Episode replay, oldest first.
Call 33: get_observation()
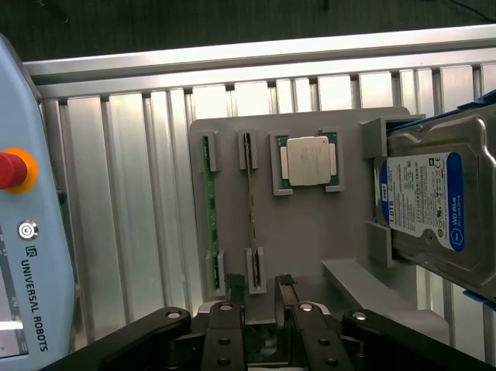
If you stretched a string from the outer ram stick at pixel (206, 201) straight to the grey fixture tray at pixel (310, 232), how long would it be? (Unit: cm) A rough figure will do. roughly 10cm
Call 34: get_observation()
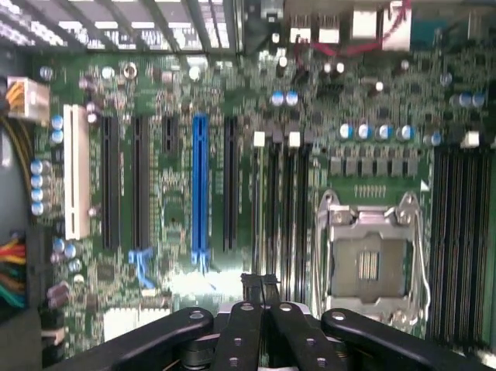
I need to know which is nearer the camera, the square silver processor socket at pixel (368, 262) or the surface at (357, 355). the surface at (357, 355)
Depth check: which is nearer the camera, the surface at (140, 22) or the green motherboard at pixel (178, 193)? the surface at (140, 22)
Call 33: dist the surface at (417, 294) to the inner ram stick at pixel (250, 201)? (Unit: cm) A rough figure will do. roughly 19cm
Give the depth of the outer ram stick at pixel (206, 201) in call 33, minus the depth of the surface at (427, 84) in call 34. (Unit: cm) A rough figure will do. 6cm
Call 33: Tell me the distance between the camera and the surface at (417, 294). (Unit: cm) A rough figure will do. roughly 30cm
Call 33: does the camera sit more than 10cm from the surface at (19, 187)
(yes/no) yes
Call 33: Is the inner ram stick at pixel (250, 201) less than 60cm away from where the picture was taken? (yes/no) yes
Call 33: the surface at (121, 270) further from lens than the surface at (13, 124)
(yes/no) yes
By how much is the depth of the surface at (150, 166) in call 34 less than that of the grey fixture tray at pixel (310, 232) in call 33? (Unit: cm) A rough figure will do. 8cm
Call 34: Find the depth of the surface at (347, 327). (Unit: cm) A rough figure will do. roughly 10cm
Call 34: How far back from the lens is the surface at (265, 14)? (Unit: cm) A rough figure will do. roughly 18cm
